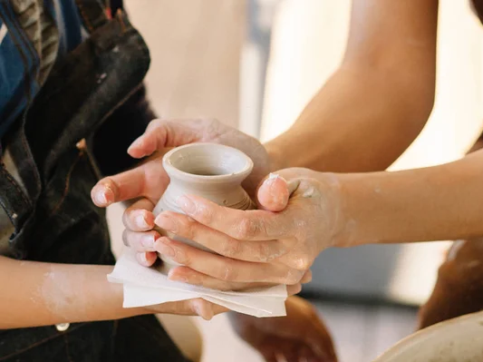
The width of the clay pot at pixel <204, 181> is 91 mm.
The clay pot at pixel <204, 181> lies at roughly 691 mm from the camera.
In the real world, the longest dimension of the folded paper towel at pixel <177, 290> is about 143 mm.
